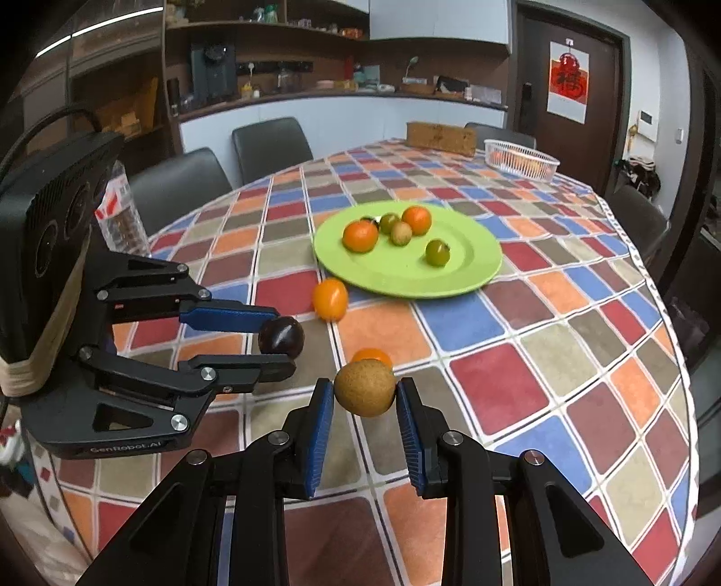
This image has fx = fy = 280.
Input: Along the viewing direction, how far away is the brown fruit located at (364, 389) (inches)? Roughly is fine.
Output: 5 in.
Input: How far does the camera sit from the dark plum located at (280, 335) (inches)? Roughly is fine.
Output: 6 in.
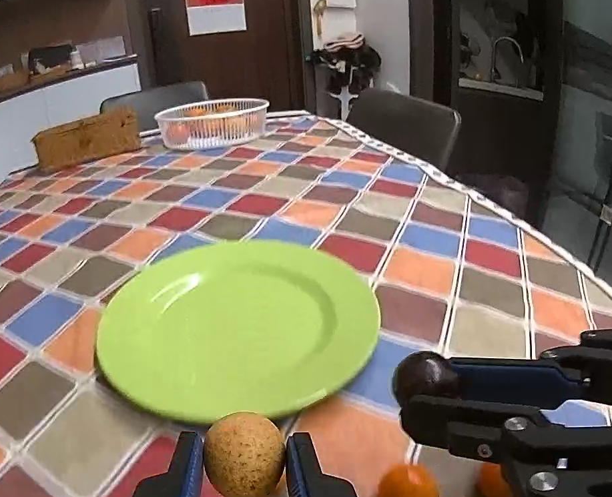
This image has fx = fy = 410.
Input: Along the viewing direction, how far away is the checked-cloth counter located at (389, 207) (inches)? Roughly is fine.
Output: 22 in.
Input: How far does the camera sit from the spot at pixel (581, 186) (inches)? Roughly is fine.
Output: 48 in.
